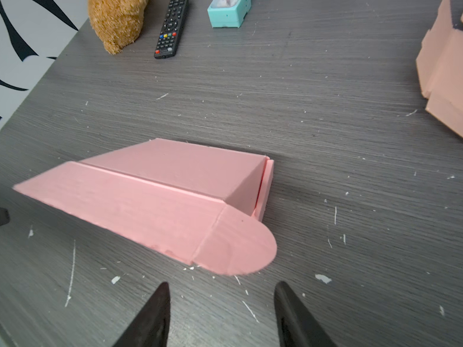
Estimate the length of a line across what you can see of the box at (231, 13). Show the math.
True size ≈ 6.8 cm
Edges: (208, 13), (246, 13)
Apparent size = 246 - 208 = 38 px
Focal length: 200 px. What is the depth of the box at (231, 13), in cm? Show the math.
Depth = focal length × true size / apparent size = 200 × 6.8 / 38 = 35.8 cm
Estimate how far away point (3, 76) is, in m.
0.51
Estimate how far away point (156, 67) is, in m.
0.38
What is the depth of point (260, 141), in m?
0.25
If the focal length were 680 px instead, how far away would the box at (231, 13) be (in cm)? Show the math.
Depth = focal length × true size / apparent size = 680 × 6.8 / 38 = 121.7 cm
